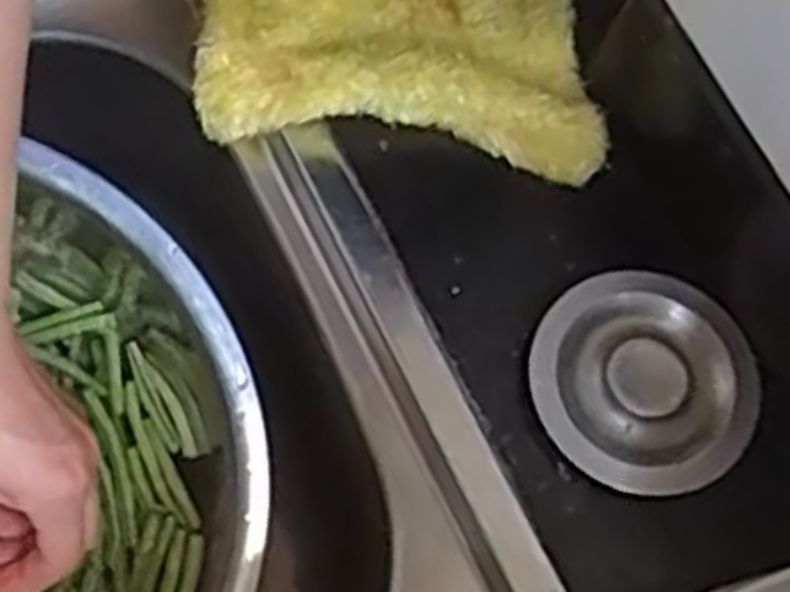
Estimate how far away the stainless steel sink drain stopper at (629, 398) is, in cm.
43.9
